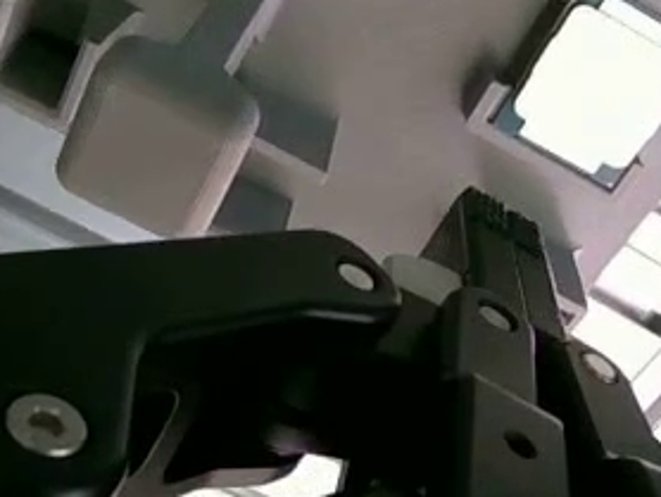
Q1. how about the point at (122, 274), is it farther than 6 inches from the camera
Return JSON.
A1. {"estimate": false}

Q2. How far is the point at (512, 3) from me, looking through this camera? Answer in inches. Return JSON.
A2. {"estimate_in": 11}

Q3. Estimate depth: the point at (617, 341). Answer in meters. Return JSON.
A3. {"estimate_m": 0.35}

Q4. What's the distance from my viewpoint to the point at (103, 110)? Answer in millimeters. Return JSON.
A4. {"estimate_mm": 167}

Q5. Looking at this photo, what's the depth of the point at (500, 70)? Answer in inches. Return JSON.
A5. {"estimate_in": 12}

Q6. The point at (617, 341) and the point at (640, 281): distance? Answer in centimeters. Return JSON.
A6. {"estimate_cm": 3}

